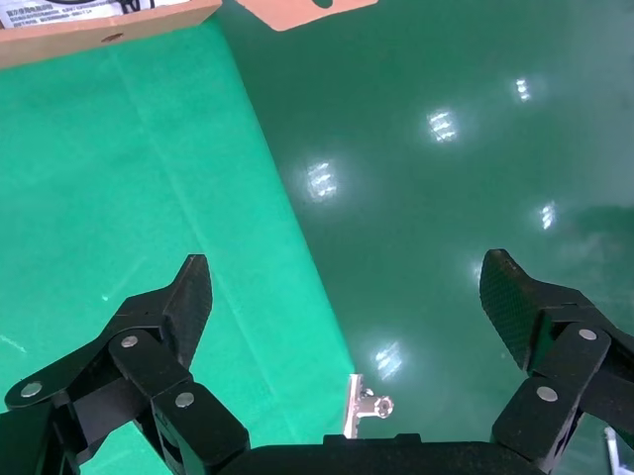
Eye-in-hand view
At what distance from the camera does pixel [266, 151] appear? -> 44.0cm
From this vantage point, how far off is pixel [630, 420]? -> 9.6cm
4cm — is pixel [17, 444] closer than that to the camera? -> no
What's the as-the-crow-flies distance from pixel [256, 416] to pixel [17, 444]? -> 37.7cm
If I'm looking through this camera, how far away is pixel [358, 70]? -> 51.9cm
